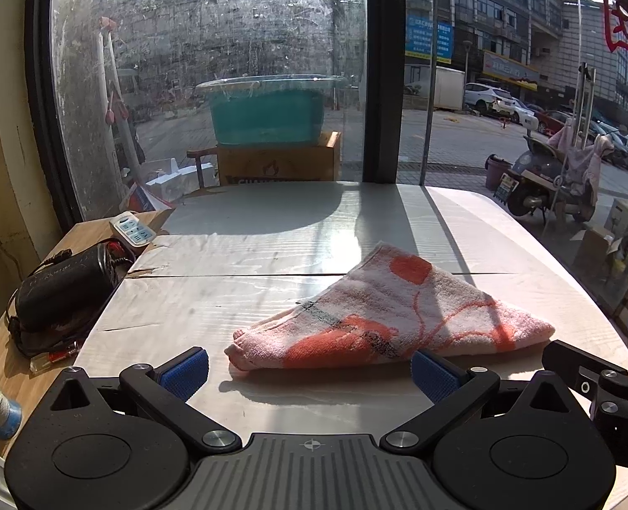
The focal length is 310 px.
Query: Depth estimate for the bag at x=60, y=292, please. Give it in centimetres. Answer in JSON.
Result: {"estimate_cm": 31.2}
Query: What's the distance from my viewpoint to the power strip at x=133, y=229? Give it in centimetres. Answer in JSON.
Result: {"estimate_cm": 49.1}
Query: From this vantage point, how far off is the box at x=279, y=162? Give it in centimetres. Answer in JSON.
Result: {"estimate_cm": 73.9}
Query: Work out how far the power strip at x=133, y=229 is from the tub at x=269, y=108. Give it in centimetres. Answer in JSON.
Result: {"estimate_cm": 36.4}
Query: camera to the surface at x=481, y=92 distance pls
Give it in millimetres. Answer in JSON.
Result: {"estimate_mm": 4703}
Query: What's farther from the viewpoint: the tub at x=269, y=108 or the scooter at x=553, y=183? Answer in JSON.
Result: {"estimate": "scooter"}
